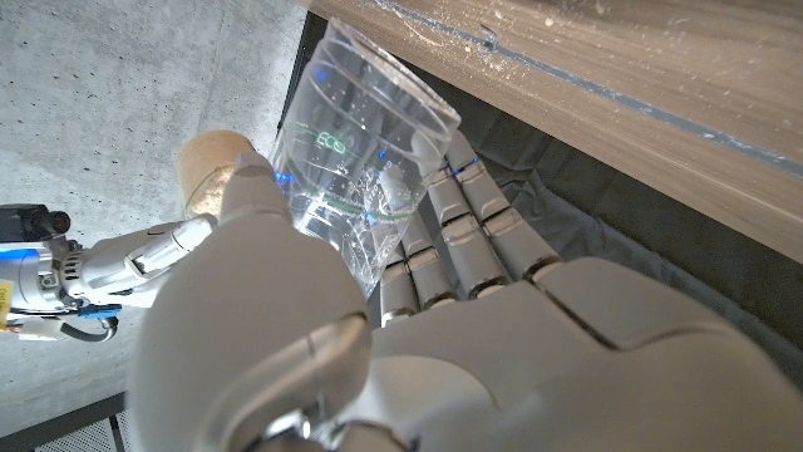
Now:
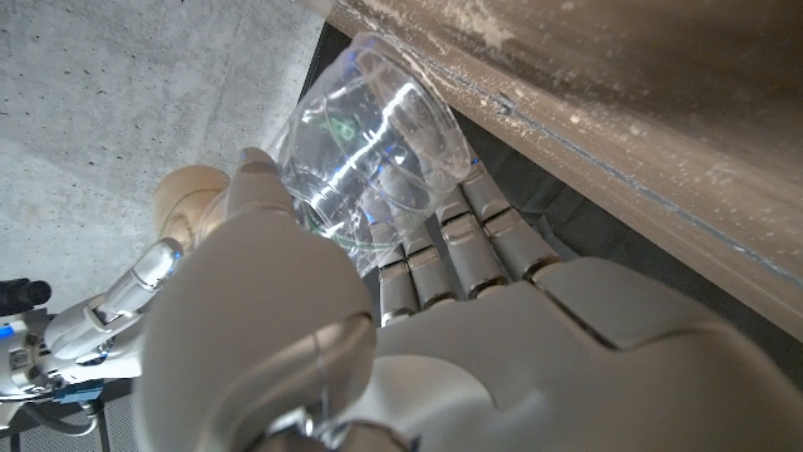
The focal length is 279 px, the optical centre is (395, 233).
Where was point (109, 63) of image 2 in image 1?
[98, 66]
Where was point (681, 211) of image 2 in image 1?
[655, 110]
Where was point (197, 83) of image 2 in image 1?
[186, 81]
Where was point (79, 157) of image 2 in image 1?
[74, 163]
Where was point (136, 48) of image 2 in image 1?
[123, 49]
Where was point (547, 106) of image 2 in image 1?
[525, 20]
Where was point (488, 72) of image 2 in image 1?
[469, 1]
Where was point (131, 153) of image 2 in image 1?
[125, 157]
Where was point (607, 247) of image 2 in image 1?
[597, 192]
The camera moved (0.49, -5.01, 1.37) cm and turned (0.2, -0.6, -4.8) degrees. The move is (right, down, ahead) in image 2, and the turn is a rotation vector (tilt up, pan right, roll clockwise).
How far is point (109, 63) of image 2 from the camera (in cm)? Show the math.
Match in image 1: (98, 66)
Lens distortion: small, but non-square pixels can throw off triangulation
Estimated depth ~ 61.3 cm
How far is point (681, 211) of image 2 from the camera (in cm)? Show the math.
Match in image 1: (655, 110)
Lens distortion: small, but non-square pixels can throw off triangulation
Estimated depth ~ 18.0 cm
